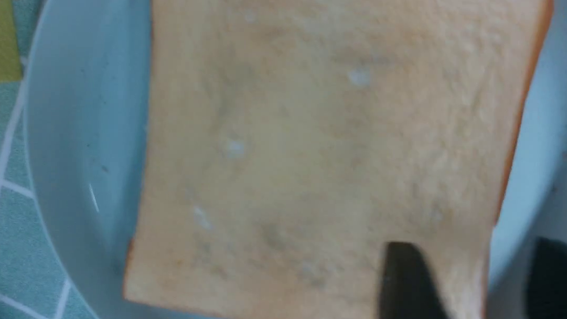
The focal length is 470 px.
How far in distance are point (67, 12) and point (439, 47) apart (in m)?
0.118

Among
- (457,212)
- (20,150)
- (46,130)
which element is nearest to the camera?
(457,212)

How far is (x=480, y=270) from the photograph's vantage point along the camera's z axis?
141mm

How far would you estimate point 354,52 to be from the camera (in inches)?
5.44

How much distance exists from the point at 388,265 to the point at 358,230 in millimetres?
37

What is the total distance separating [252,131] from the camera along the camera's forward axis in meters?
0.148

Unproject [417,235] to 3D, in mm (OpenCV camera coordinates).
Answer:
(40, 23, 141)

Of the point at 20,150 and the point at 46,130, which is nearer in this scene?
the point at 46,130

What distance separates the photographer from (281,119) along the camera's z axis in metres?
0.145

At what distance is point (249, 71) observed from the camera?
0.477ft

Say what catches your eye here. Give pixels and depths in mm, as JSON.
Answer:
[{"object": "plate", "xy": [81, 121], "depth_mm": 171}, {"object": "toast", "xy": [317, 121], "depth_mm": 143}]

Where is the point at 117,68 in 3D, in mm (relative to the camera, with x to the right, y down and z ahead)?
(-59, -32, 170)

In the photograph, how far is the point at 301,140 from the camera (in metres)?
0.145

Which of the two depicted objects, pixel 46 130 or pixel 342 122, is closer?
pixel 342 122

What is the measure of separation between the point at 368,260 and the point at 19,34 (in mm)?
148

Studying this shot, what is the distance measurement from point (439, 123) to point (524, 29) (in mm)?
33

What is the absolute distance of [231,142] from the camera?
0.149 meters

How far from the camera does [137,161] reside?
0.175m
